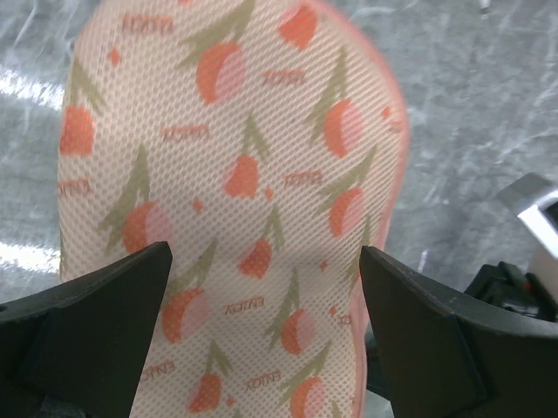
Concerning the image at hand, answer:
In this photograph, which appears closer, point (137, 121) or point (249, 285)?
point (137, 121)

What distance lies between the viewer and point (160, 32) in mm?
158

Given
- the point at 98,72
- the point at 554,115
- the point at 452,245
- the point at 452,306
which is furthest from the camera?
the point at 554,115

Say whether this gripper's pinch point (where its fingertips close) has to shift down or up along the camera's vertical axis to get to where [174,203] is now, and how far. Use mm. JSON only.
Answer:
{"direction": "up", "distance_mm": 22}

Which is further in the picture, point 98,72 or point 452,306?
point 98,72

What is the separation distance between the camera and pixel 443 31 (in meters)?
0.25

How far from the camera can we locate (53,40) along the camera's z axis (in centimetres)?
15.8

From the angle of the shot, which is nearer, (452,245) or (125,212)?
(125,212)

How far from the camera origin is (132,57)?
0.511 ft

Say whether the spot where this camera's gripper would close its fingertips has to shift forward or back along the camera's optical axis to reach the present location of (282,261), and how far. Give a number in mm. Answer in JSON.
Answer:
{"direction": "forward", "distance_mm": 44}

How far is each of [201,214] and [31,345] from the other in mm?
113

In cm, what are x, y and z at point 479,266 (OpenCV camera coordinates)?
(17.5, 4.8, 29.3)

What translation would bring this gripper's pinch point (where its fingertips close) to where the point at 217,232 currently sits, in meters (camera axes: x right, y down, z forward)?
(-0.026, -0.006, 0.031)

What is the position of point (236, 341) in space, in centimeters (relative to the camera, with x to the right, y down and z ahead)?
(-2.3, 7.5, 19.4)

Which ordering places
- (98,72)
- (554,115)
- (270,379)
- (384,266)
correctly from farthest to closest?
1. (554,115)
2. (270,379)
3. (98,72)
4. (384,266)

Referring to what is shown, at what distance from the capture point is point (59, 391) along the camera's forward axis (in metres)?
0.08

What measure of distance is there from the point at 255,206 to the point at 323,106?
0.07 m

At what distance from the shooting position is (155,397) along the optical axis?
18.0 centimetres

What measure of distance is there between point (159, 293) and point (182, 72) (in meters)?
0.10

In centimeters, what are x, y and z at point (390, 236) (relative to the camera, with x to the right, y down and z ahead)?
(8.3, 1.9, 25.1)

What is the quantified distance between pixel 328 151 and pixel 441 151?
0.404 ft

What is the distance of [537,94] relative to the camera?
0.30 m

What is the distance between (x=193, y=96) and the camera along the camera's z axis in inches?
6.61

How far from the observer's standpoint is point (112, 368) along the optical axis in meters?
0.10

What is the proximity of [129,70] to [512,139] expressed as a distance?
305mm

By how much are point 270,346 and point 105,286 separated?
129mm

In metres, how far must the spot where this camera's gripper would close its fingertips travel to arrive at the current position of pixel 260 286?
0.05
